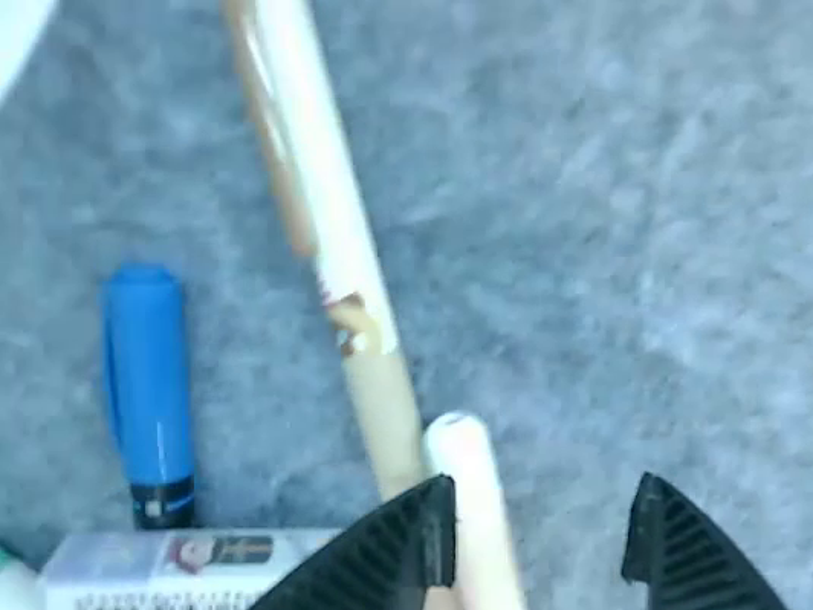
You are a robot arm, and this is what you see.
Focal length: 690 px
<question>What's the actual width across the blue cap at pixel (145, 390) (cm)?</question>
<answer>1.5 centimetres or so.</answer>
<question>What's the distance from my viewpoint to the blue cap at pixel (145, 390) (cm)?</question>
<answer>I'd say 12.4 centimetres.</answer>
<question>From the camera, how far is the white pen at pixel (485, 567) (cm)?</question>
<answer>Somewhere near 13.0 centimetres.</answer>
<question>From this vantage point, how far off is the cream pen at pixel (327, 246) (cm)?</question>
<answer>Somewhere near 11.4 centimetres.</answer>
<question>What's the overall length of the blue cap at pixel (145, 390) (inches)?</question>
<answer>Probably 1.6 inches.</answer>
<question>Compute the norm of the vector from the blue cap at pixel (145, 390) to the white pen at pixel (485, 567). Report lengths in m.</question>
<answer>Just about 0.070 metres.</answer>
